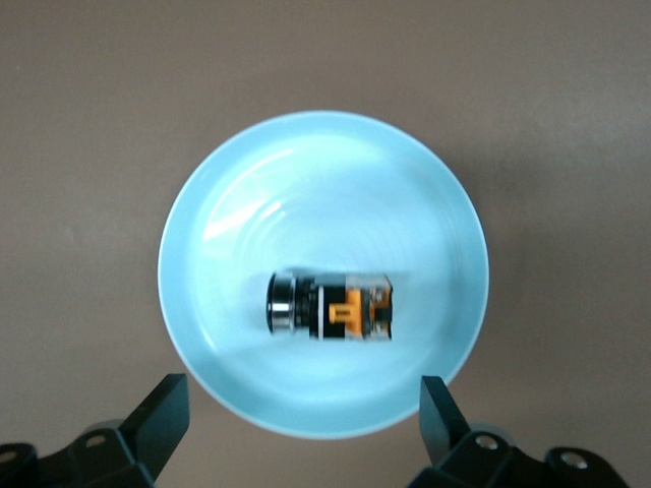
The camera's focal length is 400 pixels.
How wide does the blue plate at pixel 326,183 measure in inches? Answer: 7.3
Estimate the camera's range to the switch at pixel 331,306. Answer in inches. Answer: 8.0
How far does the blue plate at pixel 326,183 lie from the point of view of this shot in inches? Answer: 9.0
